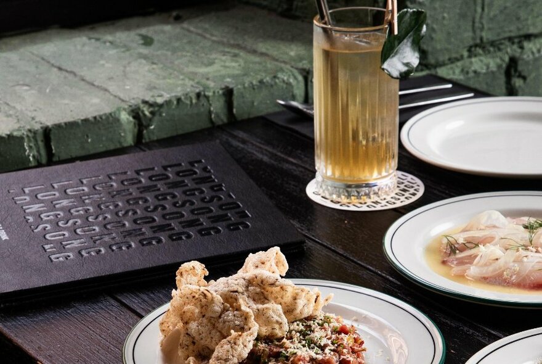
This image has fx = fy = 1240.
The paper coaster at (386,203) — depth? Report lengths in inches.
39.7 inches.

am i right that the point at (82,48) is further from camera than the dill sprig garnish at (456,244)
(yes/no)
yes

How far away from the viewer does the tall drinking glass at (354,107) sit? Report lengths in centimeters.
Around 98.6 centimeters.

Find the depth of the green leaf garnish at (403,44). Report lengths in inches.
Estimated at 37.3 inches.

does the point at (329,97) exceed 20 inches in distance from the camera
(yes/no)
yes

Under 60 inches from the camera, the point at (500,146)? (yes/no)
yes

